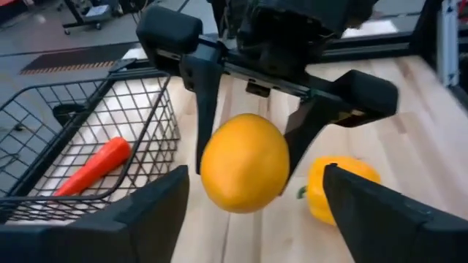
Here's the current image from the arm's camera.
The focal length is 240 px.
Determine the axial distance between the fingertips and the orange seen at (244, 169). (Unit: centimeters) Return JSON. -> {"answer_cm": 1.7}
